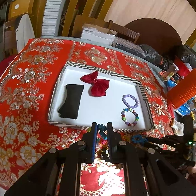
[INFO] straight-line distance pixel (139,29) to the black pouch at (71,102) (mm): 1239
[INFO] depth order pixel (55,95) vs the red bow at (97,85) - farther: red bow at (97,85)
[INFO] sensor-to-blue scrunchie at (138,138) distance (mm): 253
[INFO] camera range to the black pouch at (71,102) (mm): 235
